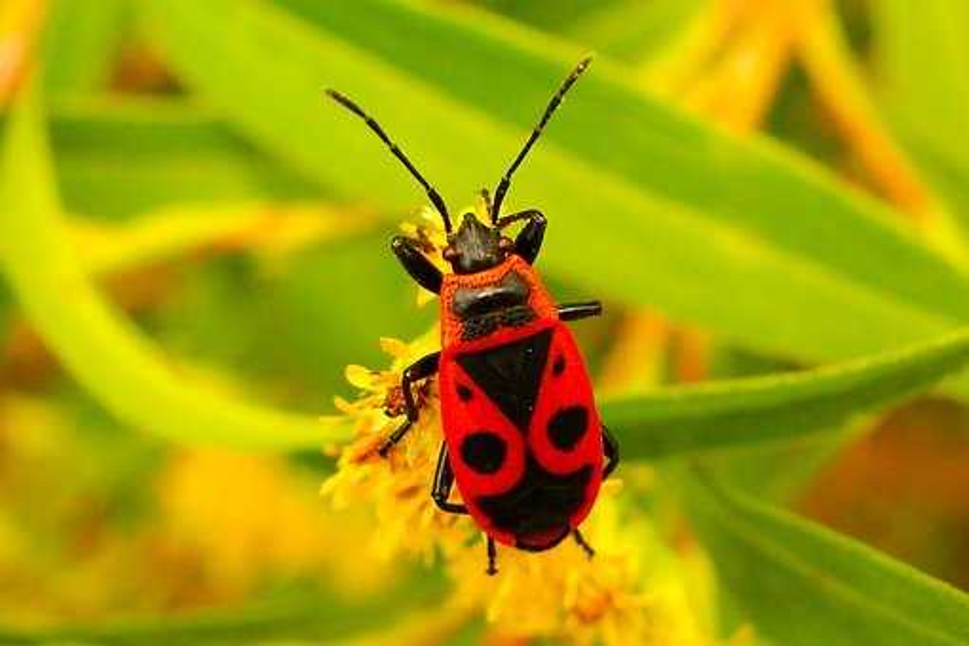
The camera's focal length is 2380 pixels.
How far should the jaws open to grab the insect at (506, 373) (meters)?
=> 0.005 m.
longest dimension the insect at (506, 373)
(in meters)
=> 0.014 m.
